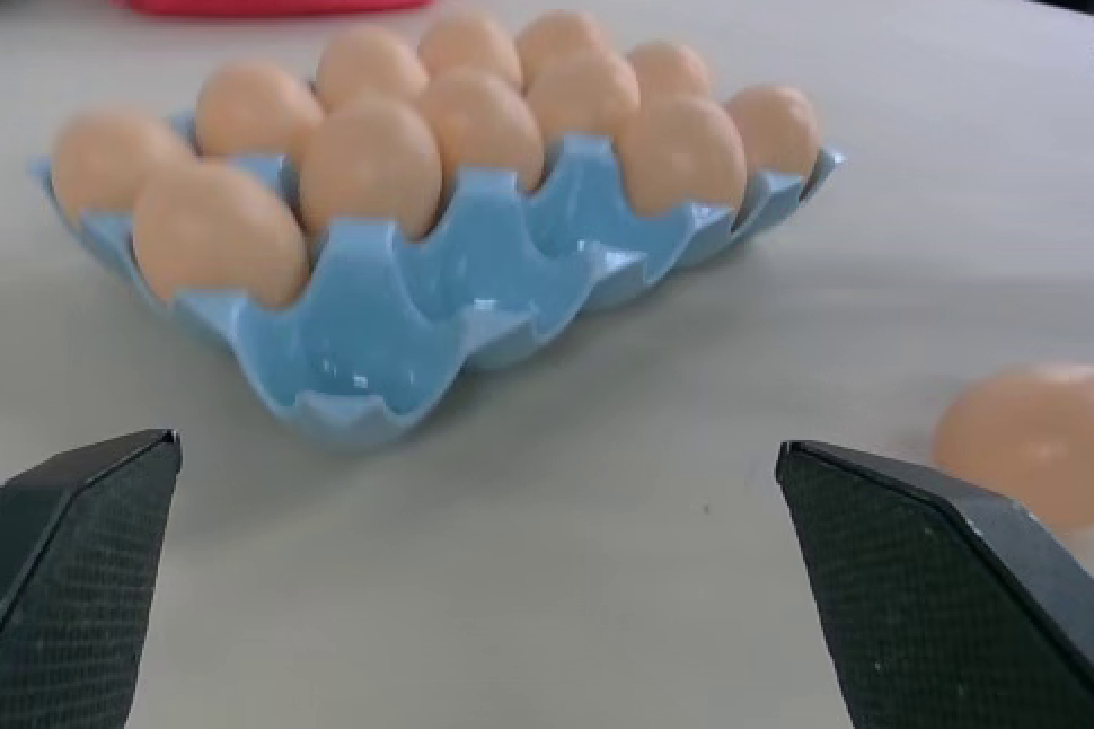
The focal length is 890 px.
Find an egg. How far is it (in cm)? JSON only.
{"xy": [371, 159], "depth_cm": 22.2}
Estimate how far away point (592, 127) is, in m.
0.262
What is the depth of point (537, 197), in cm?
25.3
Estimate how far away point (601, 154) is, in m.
0.255
